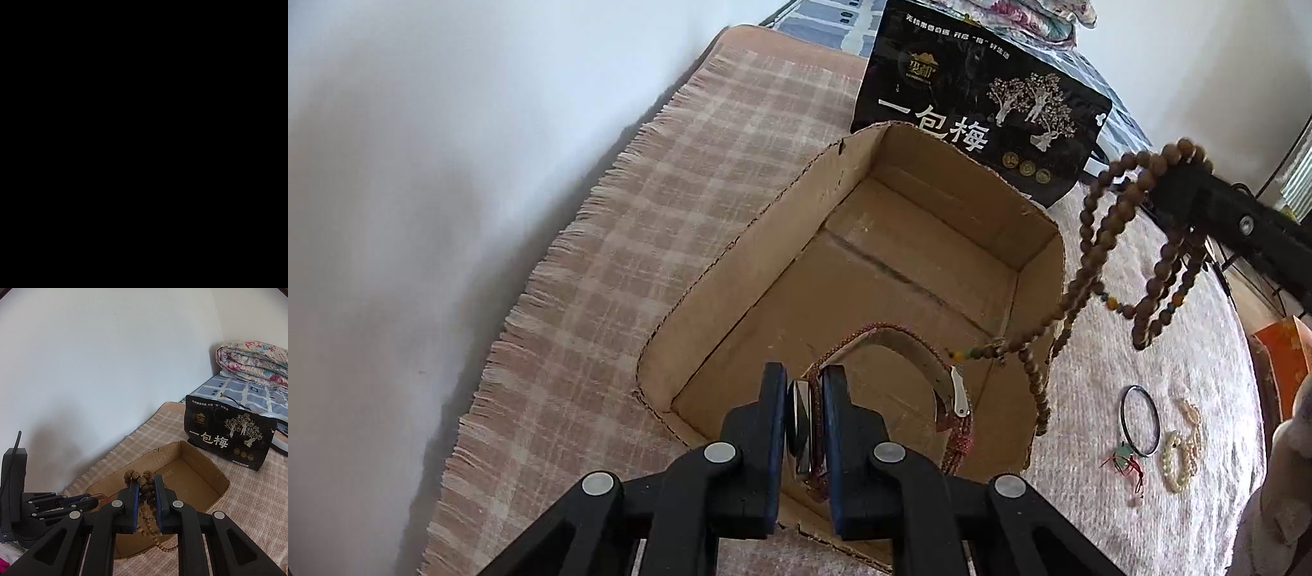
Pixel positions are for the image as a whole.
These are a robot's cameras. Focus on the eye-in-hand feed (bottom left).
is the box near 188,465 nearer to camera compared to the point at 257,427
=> no
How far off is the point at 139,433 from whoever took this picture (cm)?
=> approximately 48.0 centimeters
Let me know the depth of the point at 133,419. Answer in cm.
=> approximately 49.7 centimeters
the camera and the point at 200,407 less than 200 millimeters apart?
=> no
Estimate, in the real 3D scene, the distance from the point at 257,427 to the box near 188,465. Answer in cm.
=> approximately 19.1 centimeters
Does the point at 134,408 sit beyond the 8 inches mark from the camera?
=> yes
